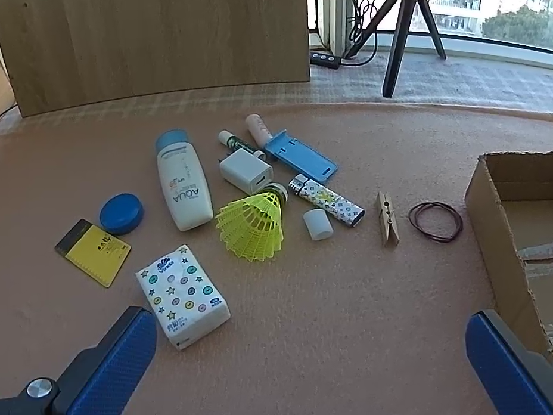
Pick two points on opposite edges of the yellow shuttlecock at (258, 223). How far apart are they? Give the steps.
Physical size ≈ 5.6 cm
Edge pixels: (245, 197), (273, 255)
Apparent size = √((273 - 245)² + (255 - 197)²) = 64 px
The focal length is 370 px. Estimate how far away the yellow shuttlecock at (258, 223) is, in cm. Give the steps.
Distance from the camera = focal length × physical size / apparent size = 370 × 5.6 / 64 = 32.4 cm
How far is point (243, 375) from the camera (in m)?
0.256
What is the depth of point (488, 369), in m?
0.085
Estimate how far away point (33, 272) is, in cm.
31.3
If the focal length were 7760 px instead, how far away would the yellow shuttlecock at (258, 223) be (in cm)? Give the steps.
Distance from the camera = focal length × physical size / apparent size = 7760 × 5.6 / 64 = 679.0 cm
